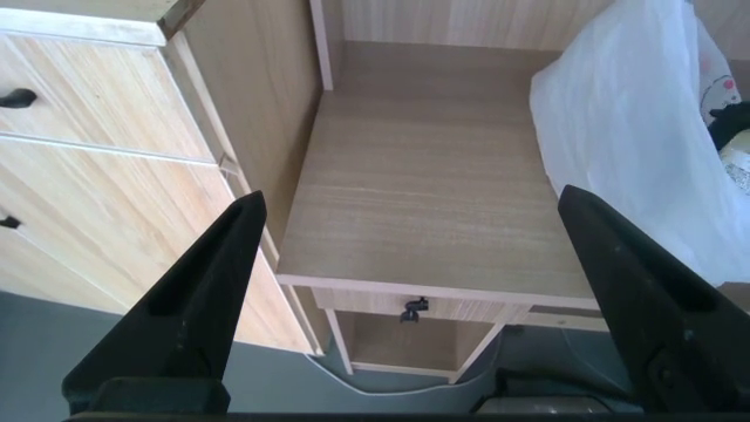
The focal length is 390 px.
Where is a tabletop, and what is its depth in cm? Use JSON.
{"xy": [399, 117], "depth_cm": 58.8}
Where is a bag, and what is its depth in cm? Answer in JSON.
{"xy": [634, 117], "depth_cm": 37.7}
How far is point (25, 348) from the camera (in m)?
1.118
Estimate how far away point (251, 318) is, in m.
0.847
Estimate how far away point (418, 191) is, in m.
0.509
